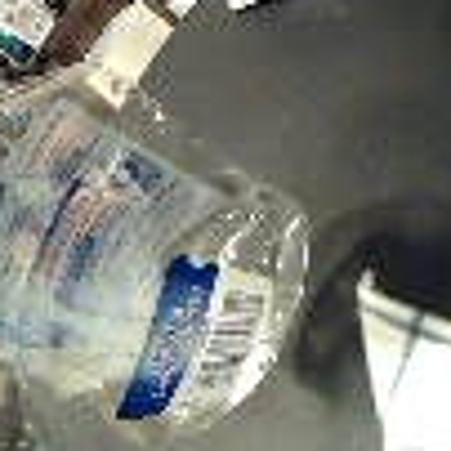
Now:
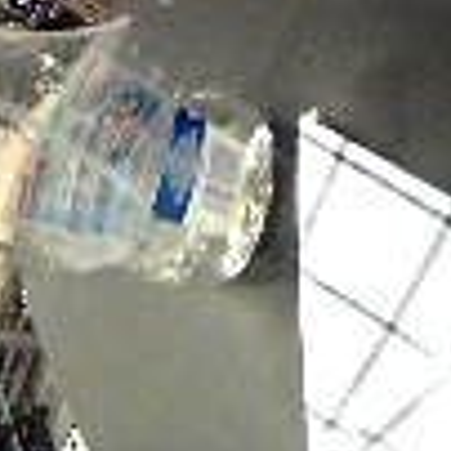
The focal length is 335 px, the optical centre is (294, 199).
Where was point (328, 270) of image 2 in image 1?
[414, 434]
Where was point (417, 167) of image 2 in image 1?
out of view
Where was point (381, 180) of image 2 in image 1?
out of view
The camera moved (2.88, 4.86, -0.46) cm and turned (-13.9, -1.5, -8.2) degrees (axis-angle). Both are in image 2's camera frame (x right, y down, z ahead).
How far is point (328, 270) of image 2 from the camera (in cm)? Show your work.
Same point in image 1: (414, 434)
Lens distortion: too large to triangulate
Depth by eye ≈ 15.3 cm
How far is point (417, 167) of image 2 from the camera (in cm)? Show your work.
Same point in image 1: out of view, so can't triangulate
Depth by eye ≈ 16.3 cm
